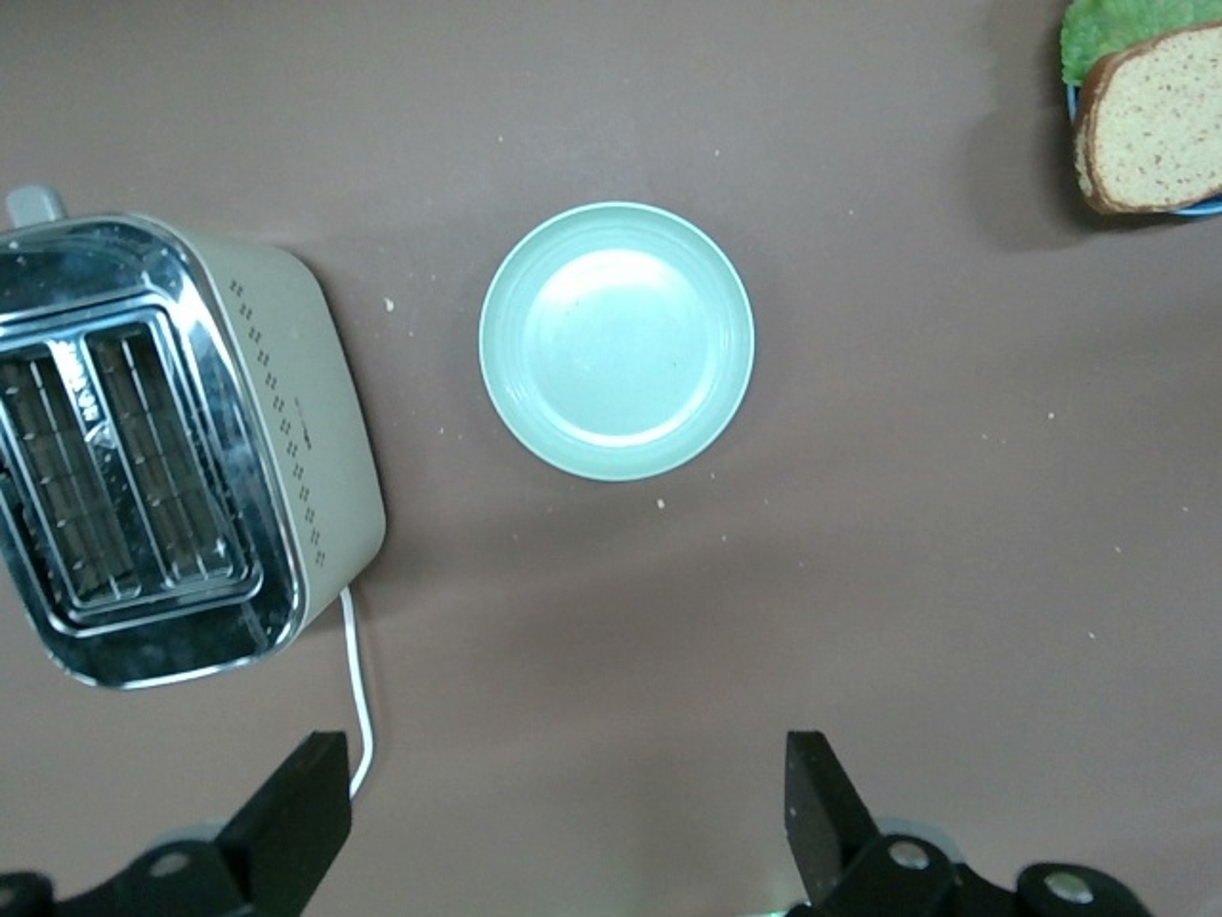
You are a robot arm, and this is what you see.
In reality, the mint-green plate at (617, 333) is 0.198 m wide.
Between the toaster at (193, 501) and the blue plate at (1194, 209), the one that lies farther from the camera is the blue plate.
